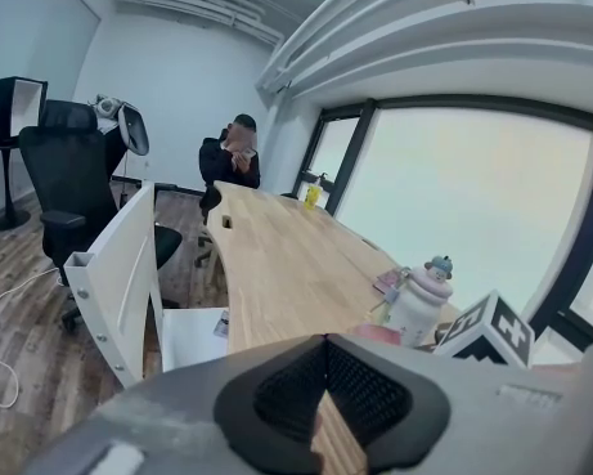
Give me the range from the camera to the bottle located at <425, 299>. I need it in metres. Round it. 0.2
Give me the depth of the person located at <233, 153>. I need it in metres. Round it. 1.3
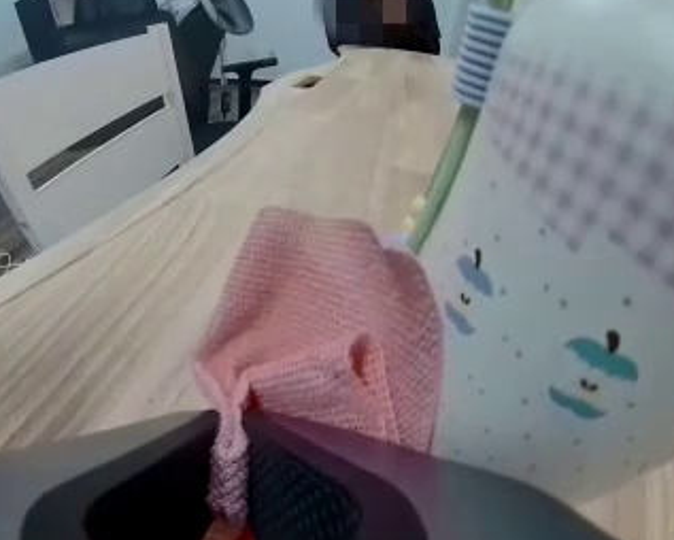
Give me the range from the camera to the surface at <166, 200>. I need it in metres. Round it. 0.2
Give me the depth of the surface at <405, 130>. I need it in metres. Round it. 0.4
